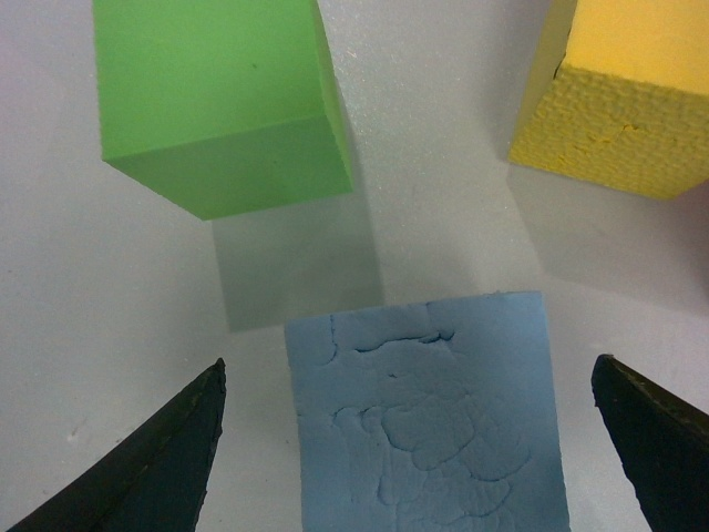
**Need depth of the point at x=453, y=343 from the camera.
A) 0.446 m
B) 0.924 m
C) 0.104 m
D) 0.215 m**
C

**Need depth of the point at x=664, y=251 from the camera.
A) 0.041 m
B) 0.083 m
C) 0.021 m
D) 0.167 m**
D

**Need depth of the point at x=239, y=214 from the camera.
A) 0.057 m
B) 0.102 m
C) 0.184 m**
C

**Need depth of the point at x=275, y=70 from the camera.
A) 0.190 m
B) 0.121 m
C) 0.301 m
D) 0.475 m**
B

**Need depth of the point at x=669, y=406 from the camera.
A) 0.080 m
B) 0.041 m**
A

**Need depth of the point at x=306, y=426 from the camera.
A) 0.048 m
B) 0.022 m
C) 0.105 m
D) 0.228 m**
C

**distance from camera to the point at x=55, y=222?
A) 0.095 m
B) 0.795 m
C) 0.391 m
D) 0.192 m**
D

